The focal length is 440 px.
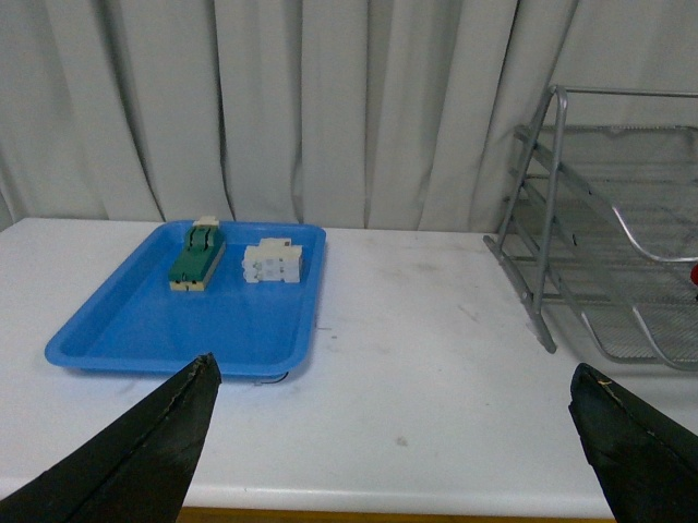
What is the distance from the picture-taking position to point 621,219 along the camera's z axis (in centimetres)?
37.3

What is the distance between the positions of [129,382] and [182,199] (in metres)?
0.344

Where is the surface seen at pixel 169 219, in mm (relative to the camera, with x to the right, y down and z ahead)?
(-294, -80, 714)

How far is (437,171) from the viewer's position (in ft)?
2.183

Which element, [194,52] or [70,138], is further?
[70,138]

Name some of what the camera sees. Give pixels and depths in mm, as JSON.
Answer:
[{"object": "rack", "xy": [552, 218], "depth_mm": 478}]

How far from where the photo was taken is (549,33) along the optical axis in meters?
0.554

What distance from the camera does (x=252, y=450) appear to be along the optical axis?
37.2 cm

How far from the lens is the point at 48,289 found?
0.570 m

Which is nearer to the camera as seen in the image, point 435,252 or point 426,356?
point 426,356

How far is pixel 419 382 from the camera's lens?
0.446 meters

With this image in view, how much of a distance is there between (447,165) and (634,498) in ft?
2.031

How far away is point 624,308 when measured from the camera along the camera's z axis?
15.48 inches

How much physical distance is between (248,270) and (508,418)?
1.174 ft

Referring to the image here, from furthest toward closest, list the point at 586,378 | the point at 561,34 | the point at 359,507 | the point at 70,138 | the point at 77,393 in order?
the point at 70,138
the point at 561,34
the point at 77,393
the point at 359,507
the point at 586,378

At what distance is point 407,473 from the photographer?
359mm

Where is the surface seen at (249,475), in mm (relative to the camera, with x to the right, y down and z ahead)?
(-81, 169, 353)

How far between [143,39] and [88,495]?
25.21 inches
